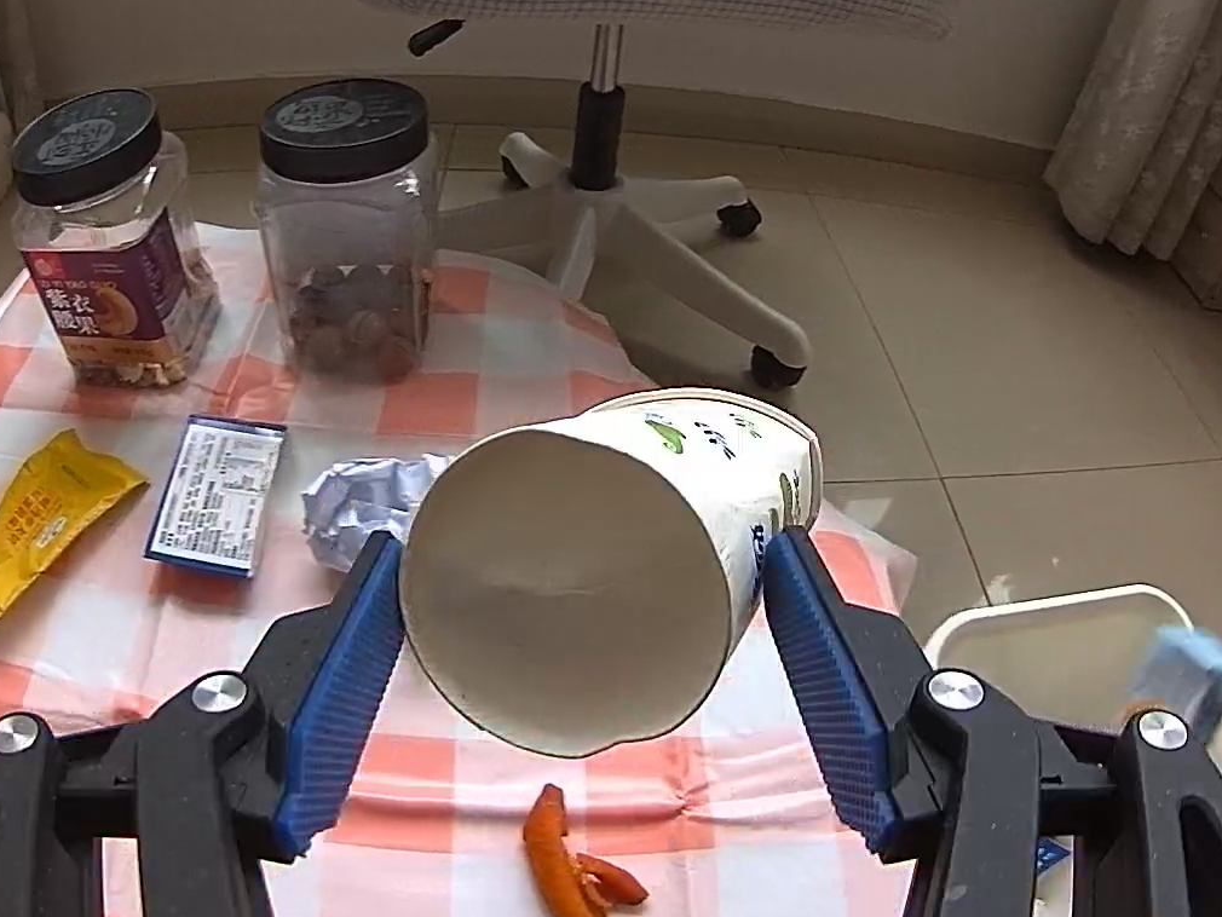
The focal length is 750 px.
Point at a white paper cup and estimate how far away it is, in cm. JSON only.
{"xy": [605, 567], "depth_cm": 10.9}
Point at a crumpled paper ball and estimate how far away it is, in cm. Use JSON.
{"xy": [363, 501], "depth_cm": 33.4}
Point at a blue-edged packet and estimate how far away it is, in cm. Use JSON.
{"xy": [218, 489], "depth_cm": 34.6}
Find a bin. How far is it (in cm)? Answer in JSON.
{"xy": [1041, 628], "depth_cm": 36.3}
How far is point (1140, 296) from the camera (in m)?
1.129
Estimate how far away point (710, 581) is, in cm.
10.4
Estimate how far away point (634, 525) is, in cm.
10.8
